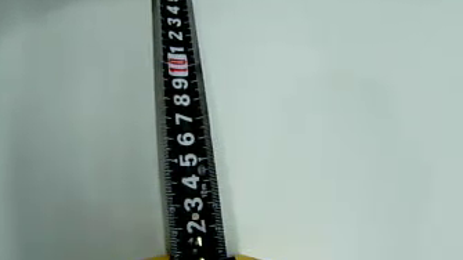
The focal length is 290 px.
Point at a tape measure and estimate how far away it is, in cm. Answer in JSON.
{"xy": [196, 249], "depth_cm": 10.7}
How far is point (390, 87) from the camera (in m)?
0.146
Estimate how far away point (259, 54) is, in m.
0.157
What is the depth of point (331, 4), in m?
0.167
